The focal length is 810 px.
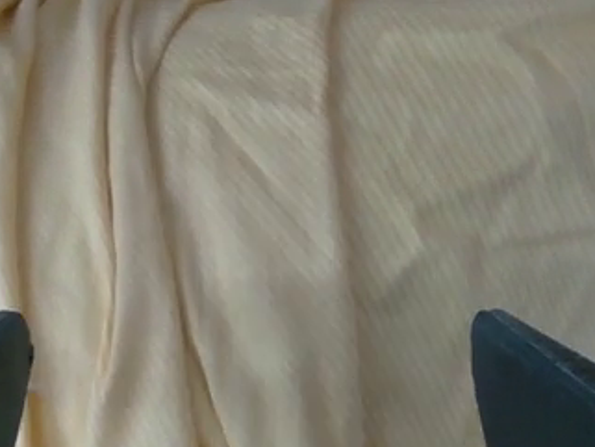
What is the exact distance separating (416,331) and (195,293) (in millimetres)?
50

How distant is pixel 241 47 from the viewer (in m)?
0.19

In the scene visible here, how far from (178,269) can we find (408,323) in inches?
2.08

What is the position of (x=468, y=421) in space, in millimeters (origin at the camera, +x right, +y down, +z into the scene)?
(39, 46, 187)

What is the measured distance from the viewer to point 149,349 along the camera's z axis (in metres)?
0.17

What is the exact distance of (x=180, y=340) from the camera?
174 millimetres

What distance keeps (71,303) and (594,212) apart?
4.76 inches

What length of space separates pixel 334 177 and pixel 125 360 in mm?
61

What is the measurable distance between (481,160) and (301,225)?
4.3cm

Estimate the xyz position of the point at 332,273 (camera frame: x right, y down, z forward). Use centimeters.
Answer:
(0.7, 1.1, 17.6)

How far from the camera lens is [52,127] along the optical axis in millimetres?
190

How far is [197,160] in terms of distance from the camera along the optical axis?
17.7 cm

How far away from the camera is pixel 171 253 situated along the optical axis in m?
0.18

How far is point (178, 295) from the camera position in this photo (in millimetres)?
175

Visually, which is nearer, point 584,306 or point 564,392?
point 564,392

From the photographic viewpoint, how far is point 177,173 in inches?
7.02

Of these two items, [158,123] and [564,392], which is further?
[158,123]

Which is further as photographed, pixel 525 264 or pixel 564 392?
pixel 525 264

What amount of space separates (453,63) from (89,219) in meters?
0.09

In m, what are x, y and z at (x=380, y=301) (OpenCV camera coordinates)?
(0.018, 0.017, 0.180)

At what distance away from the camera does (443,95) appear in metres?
0.18
